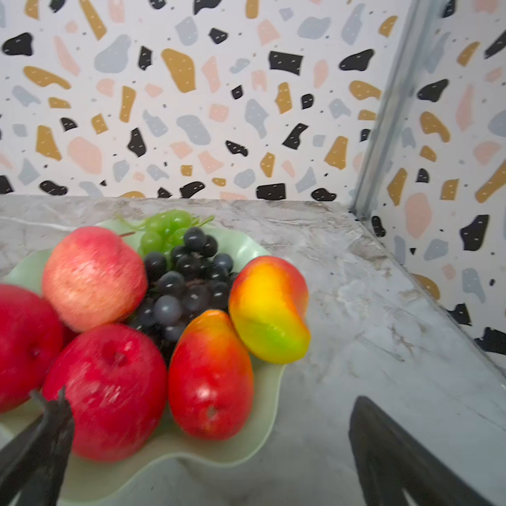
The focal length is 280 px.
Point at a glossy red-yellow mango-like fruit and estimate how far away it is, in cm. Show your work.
Location: (268, 302)
Endpoints: (266, 256), (272, 362)
Apparent span = √((272 - 266)² + (362 - 256)²) = 106 px
Actual span ≈ 6.2 cm
Depth = focal length × actual span / apparent span = 280 × 6.2 / 106 = 16.4 cm
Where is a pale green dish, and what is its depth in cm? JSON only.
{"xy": [94, 480], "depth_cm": 12.8}
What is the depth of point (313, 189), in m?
0.52
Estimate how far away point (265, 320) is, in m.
0.15
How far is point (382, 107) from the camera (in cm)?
44.8
